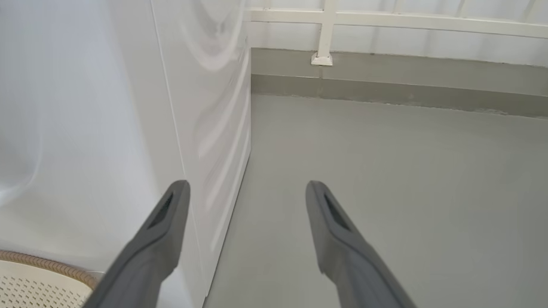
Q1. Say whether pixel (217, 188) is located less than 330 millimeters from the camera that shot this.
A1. no

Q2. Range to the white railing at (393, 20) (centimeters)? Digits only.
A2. 104.8

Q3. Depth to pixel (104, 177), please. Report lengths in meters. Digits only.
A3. 0.238

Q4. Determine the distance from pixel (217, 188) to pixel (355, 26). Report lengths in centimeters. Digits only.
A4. 98.6

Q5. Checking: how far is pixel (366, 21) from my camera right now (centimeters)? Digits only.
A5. 105.9

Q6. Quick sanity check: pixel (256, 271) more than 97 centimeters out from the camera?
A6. no

